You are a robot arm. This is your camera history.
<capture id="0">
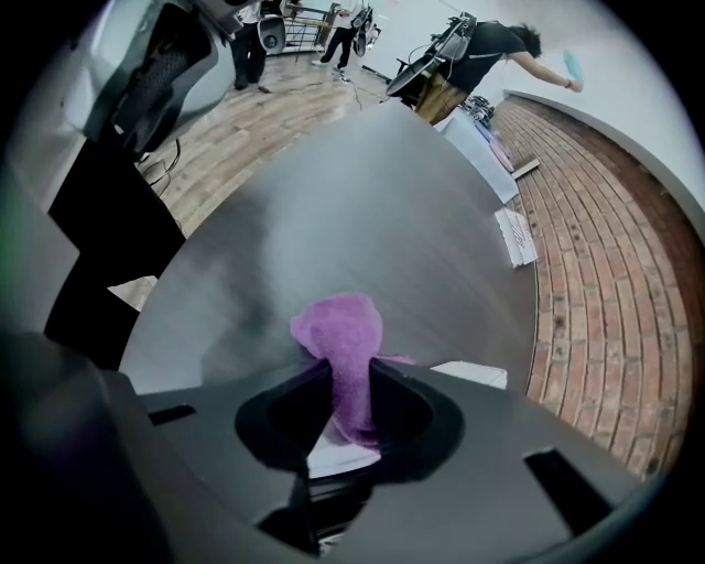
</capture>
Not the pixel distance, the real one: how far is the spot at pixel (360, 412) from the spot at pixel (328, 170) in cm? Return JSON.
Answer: {"estimate_cm": 25.9}
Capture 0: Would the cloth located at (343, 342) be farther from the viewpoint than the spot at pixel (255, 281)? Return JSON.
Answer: {"estimate": false}
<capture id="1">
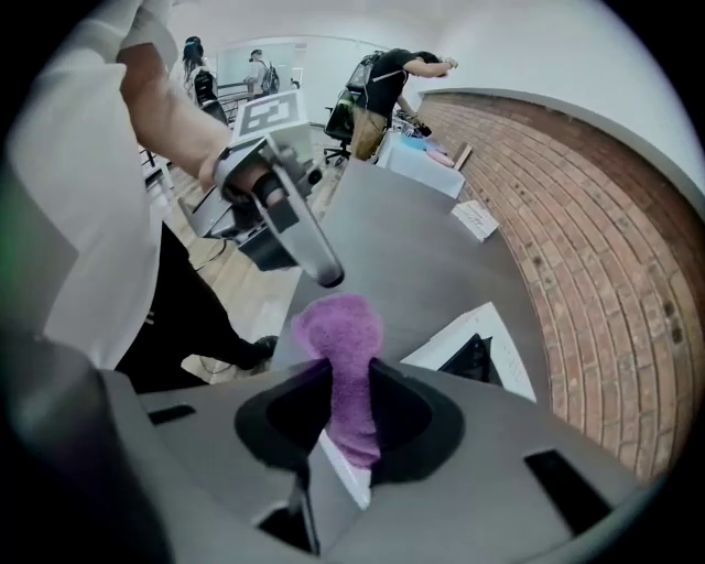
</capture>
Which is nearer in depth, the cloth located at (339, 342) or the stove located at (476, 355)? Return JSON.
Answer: {"estimate": "cloth"}
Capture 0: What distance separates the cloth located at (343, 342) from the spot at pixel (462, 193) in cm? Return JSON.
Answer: {"estimate_cm": 42.6}
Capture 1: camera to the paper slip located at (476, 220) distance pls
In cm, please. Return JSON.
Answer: {"estimate_cm": 53.5}
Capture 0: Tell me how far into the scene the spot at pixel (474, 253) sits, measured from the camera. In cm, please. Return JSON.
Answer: {"estimate_cm": 28.3}
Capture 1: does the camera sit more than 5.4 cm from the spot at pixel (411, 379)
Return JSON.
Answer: {"estimate": true}
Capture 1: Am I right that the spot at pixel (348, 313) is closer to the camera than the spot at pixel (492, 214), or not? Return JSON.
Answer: {"estimate": true}
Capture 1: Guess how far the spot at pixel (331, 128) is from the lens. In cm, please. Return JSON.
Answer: {"estimate_cm": 188.9}
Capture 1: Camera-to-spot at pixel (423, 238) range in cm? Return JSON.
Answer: {"estimate_cm": 42.9}
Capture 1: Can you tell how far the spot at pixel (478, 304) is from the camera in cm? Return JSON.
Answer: {"estimate_cm": 35.8}
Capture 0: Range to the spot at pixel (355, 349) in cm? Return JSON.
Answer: {"estimate_cm": 9.7}
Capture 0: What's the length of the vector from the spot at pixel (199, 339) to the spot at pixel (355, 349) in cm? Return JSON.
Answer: {"estimate_cm": 14.2}
